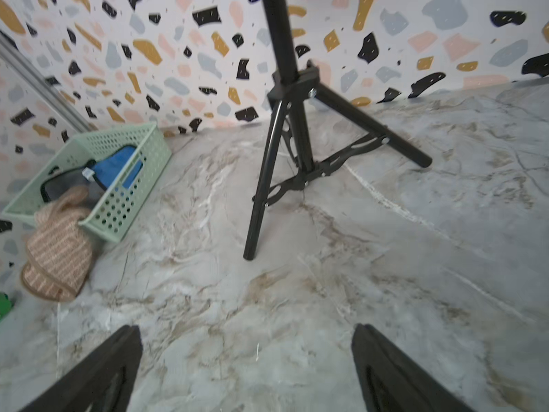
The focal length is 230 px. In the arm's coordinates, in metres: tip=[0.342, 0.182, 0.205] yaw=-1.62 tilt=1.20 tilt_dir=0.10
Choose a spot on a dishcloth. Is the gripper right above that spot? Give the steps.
Dishcloth: at (58, 250)
Going straight down, the gripper lands at: (316, 383)
Offset right in the image ≈ -0.392 m
Offset up in the image ≈ 0.174 m
Image right, in the arm's axes = (cos(yaw), sin(yaw)) = (cos(-1.62), sin(-1.62)) = (-0.049, -0.999)
Image up, in the arm's axes = (-sin(yaw), cos(yaw)) = (0.999, -0.049)
Move = offset right × image right + offset up × image up = -0.392 × (-0.049, -0.999) + 0.174 × (0.999, -0.049) = (0.193, 0.383) m
New position = tip + move = (0.342, 0.182) + (0.193, 0.383) = (0.535, 0.565) m
Distance to move = √(0.193² + 0.383²) = 0.429 m
Lined up (within 0.02 m)? 0.429 ≥ 0.02, so no
